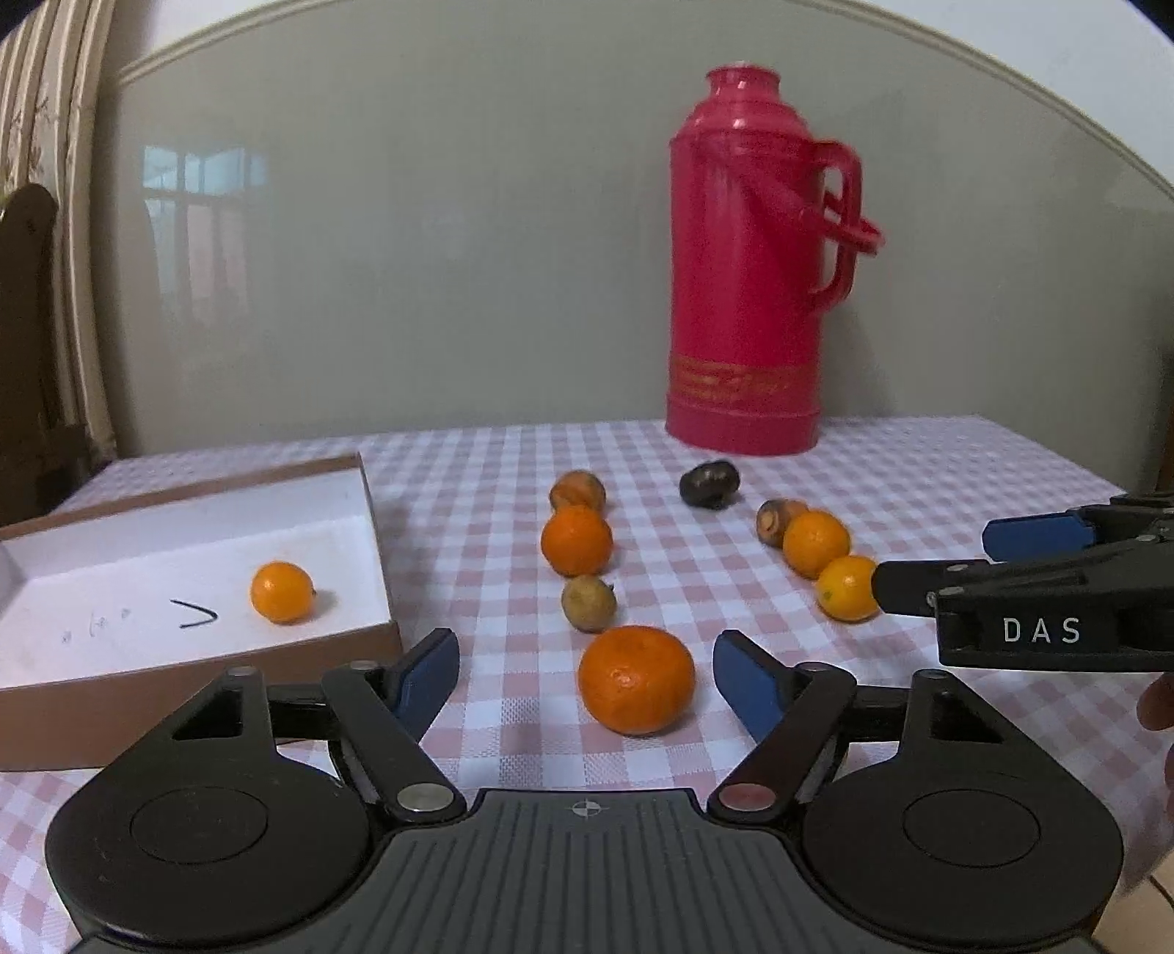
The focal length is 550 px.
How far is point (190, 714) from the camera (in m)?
0.070
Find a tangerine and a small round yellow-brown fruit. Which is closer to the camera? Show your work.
Tangerine: at (637, 677), depth ≈ 17.6 cm
Small round yellow-brown fruit: at (588, 601), depth ≈ 23.7 cm
Compare the depths: 17.6 < 23.7
Closer to the camera: tangerine
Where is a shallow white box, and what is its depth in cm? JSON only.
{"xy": [124, 604], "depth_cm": 24.0}
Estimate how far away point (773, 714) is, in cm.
10.5
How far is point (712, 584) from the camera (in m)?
0.283
